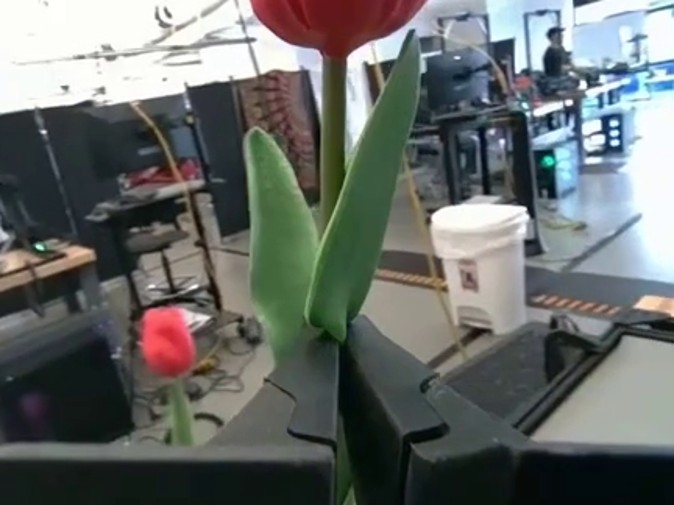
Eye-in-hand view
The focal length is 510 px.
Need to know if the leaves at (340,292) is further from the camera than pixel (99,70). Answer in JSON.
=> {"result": false}
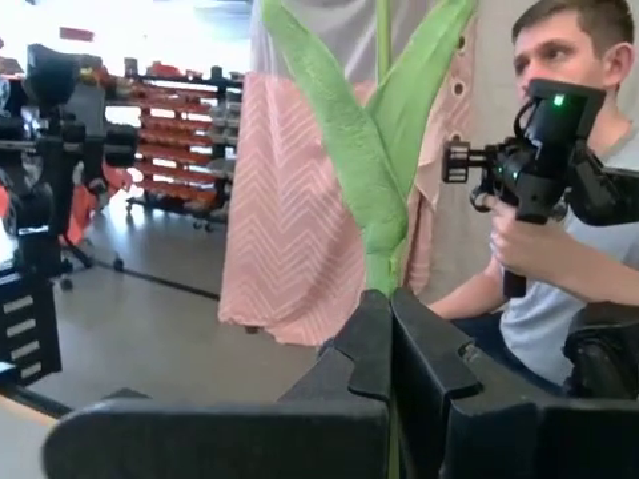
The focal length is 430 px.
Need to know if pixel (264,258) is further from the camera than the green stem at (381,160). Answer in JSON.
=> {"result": true}
